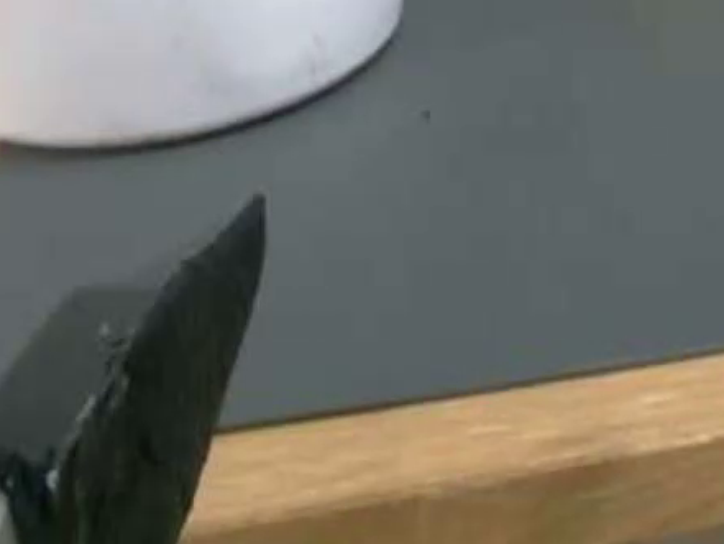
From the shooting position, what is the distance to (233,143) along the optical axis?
28.0cm

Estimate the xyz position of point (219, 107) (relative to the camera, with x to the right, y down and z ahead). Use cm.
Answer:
(-4.6, -4.1, 27.8)

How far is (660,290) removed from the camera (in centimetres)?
20.2

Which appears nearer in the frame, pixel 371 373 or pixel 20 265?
pixel 371 373

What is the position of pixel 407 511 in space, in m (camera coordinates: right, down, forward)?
(0.010, 0.038, 0.169)

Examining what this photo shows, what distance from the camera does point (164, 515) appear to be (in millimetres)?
105

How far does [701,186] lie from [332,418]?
12.9 centimetres

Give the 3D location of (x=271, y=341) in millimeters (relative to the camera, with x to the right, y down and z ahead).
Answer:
(-21, 13, 206)

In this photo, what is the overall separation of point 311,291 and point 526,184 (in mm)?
74

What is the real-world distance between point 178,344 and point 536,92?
21.0cm

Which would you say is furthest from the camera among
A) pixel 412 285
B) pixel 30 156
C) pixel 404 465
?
pixel 30 156

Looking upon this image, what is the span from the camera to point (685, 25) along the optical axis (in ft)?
1.058

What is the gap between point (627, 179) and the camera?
0.792 feet

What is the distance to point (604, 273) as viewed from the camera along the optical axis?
0.685ft

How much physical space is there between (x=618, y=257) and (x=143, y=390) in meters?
0.150

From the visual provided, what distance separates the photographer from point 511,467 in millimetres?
168

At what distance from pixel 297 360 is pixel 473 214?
0.068 metres

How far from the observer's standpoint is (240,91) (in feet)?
0.915

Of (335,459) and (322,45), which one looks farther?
(322,45)

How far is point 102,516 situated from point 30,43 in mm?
199

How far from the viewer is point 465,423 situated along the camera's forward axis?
7.05 inches

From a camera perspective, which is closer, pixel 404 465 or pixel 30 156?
pixel 404 465

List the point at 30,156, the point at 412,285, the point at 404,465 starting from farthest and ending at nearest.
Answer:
the point at 30,156, the point at 412,285, the point at 404,465
